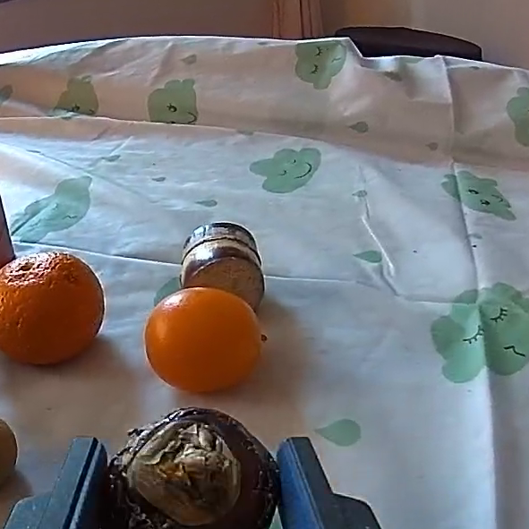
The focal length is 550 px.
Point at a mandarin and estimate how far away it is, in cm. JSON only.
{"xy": [44, 308], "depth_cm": 19.0}
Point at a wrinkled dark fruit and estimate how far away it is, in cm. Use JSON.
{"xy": [192, 485], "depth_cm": 10.3}
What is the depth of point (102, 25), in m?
1.532
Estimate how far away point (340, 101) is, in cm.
37.9
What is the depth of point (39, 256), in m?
0.205
